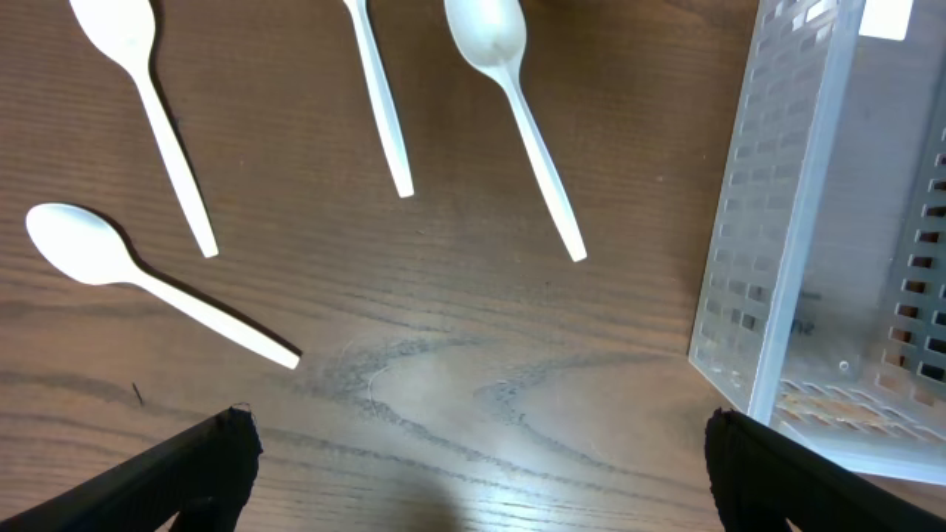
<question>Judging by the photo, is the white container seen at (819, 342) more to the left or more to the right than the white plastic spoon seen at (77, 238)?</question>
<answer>Right</answer>
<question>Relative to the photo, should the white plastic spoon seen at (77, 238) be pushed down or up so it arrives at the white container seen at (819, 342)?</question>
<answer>Down</answer>
